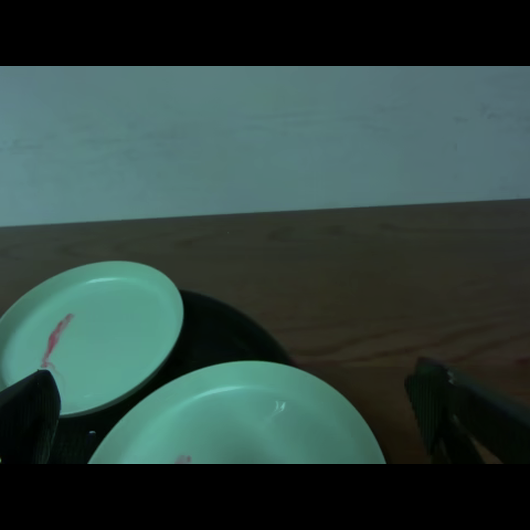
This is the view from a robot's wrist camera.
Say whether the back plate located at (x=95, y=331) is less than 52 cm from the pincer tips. Yes
